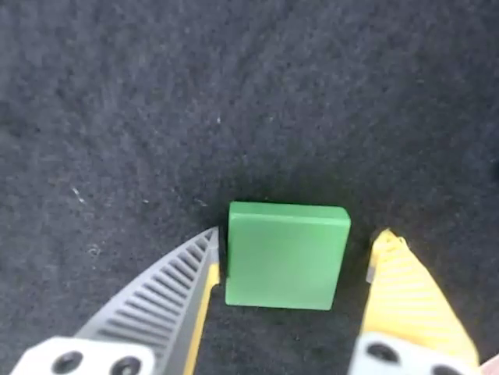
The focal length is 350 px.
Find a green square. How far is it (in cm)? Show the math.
Position in the image: (286, 248)
Endpoints: (228, 253), (342, 259)
Size in pixels = √((342 - 228)² + (259 - 253)²) = 114 px
Real size ≈ 3.7 cm
Distance = focal length × real size / size in pixels = 350 × 3.7 / 114 = 11.4 cm
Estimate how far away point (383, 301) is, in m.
0.09
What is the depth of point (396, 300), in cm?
9.2
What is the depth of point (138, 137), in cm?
10.6
